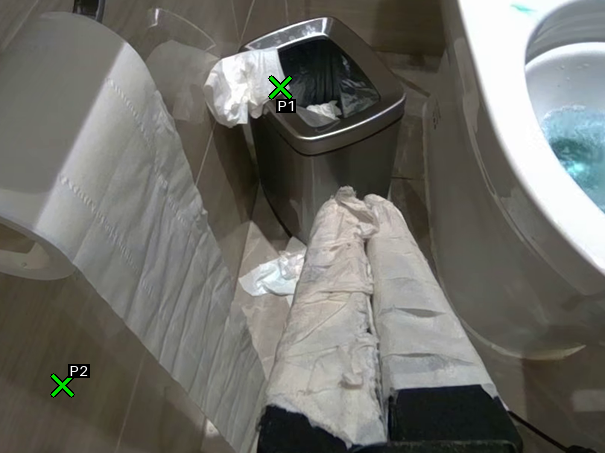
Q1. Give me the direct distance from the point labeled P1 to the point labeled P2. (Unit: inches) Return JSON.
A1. {"estimate_in": 17.6}

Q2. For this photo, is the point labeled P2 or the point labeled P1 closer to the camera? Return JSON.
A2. {"estimate": "point labeled P2"}

